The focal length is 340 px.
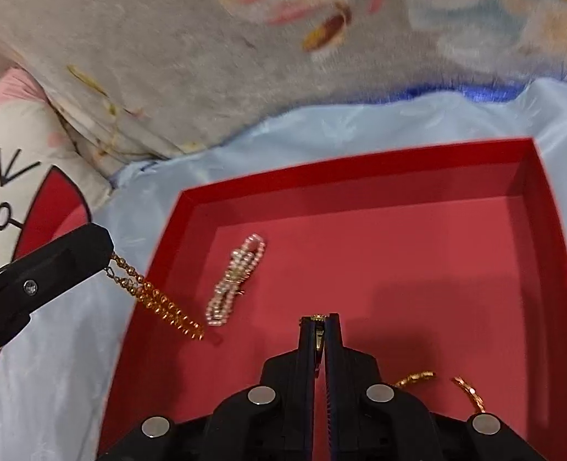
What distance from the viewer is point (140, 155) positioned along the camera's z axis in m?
0.465

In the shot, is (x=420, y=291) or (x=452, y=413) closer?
(x=452, y=413)

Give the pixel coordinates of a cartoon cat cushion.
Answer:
(5, 193)

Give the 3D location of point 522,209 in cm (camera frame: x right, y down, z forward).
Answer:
(14.2, -1.4, 16.7)

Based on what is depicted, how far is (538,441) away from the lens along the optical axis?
3.95 inches

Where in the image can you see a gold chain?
(157,300)

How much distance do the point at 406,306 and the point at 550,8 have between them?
23.4 centimetres

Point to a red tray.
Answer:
(363, 161)

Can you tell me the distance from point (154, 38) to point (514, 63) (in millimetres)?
320

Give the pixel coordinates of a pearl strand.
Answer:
[235, 278]

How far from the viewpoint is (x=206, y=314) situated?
231mm

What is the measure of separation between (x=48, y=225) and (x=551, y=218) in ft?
1.729

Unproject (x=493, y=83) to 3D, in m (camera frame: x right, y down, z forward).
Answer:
(0.170, -0.126, 0.225)

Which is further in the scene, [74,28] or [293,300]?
[74,28]

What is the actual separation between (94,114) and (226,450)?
47.4 centimetres

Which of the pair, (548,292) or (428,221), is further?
(428,221)

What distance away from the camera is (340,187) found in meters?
0.211

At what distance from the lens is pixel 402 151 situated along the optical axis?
0.574 feet

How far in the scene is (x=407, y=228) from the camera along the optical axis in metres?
0.200

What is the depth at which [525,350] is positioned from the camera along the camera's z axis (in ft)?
0.423

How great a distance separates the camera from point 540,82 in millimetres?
182
